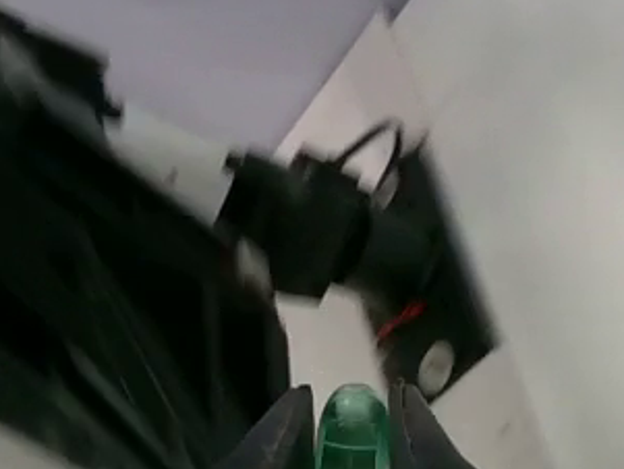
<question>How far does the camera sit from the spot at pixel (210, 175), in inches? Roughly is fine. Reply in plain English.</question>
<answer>Measured from the camera, the spot at pixel (210, 175) is 19 inches away.</answer>
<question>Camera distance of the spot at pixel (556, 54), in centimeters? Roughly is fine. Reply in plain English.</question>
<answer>In this image, the depth of the spot at pixel (556, 54) is roughly 52 centimeters.</answer>
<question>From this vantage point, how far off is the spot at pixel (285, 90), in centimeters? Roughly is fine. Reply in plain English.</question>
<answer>The spot at pixel (285, 90) sits 81 centimeters from the camera.</answer>
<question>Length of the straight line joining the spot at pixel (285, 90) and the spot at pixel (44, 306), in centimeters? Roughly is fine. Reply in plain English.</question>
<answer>Taking depth into account, the spot at pixel (285, 90) and the spot at pixel (44, 306) are 65 centimeters apart.</answer>
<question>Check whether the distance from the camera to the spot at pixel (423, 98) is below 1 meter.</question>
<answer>yes</answer>
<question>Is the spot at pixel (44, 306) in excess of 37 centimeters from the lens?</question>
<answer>no</answer>
